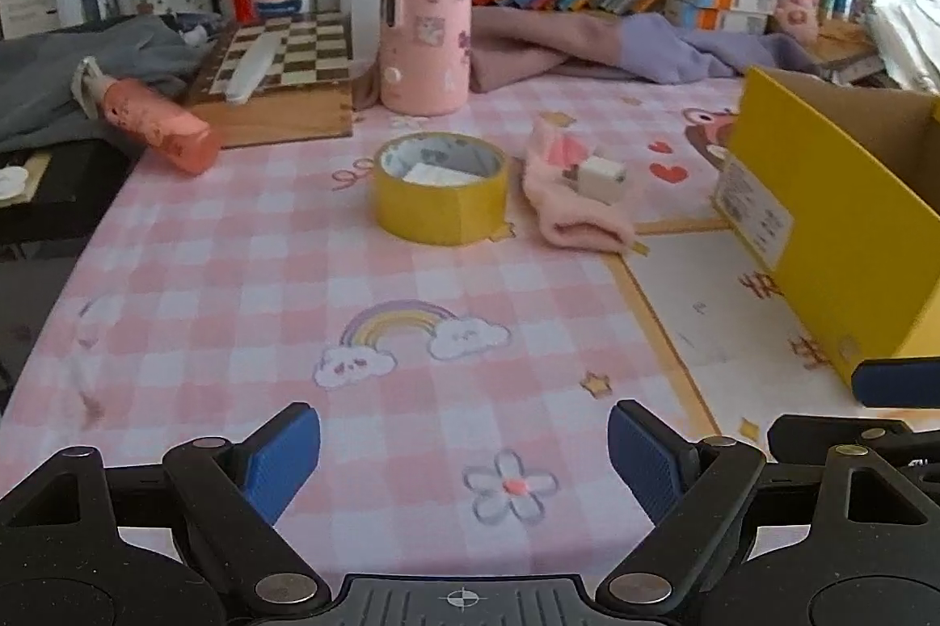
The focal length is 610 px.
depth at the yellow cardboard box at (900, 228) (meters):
0.25
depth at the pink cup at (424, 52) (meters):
0.50
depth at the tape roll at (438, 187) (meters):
0.36
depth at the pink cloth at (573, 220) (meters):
0.37
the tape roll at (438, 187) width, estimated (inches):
3
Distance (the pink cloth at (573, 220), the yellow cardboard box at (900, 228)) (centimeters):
20
